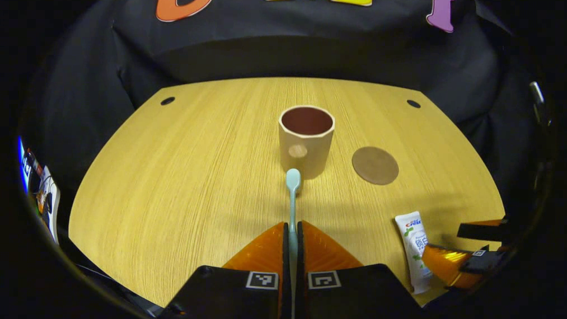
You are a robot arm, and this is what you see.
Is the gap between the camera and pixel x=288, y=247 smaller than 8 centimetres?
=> No.
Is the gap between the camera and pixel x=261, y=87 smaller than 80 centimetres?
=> Yes.
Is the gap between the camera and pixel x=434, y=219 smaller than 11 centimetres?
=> No.
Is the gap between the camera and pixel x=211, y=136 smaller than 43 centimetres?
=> Yes.
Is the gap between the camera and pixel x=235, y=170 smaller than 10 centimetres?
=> No.
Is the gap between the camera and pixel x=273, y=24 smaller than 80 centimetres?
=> Yes.
